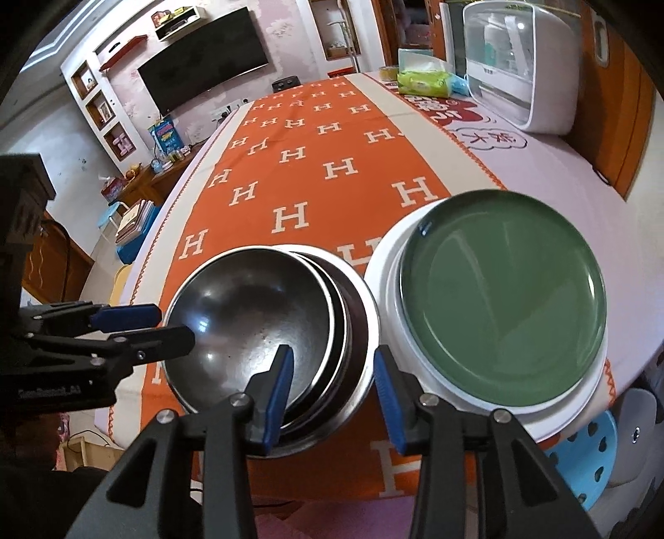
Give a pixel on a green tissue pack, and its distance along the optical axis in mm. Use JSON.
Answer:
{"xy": [423, 81], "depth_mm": 435}

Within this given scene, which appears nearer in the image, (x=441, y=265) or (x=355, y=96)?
(x=441, y=265)

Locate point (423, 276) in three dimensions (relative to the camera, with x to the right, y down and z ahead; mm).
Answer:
(65, -7, 176)

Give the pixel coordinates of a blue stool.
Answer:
(581, 460)

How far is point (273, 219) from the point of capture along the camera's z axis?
0.971 feet

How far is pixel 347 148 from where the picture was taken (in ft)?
1.182

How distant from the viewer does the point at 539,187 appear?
0.236 metres

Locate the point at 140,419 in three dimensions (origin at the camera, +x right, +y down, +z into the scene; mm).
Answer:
(-207, 144, 184)

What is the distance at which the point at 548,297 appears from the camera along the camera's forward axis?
0.454 feet

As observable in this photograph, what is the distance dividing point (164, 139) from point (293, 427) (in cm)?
268.9

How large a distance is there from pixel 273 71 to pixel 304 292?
7.581ft

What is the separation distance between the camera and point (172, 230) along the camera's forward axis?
14.02 inches

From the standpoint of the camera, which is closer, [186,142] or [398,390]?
[398,390]

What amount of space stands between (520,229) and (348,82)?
81.0 centimetres

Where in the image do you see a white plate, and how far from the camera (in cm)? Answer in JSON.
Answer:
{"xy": [388, 265], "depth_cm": 19.9}

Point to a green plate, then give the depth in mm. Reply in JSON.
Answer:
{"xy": [502, 307], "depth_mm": 150}

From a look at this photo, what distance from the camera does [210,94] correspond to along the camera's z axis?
156.8 cm

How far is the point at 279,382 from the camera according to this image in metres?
0.086

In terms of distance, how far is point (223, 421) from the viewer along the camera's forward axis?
2.39 inches

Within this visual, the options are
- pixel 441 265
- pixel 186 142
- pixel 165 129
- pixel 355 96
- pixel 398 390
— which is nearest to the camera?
pixel 398 390

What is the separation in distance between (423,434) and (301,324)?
0.096 metres
